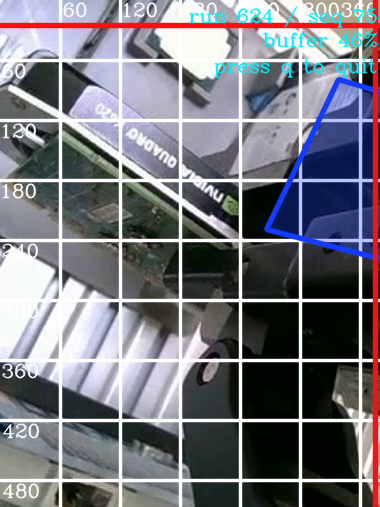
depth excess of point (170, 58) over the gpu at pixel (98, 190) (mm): 267
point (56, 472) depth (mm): 212
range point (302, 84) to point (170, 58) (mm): 87
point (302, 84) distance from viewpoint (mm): 401
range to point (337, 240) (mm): 90
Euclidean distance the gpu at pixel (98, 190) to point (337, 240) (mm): 62
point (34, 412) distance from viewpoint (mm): 332
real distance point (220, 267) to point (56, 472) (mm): 125
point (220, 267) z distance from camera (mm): 124
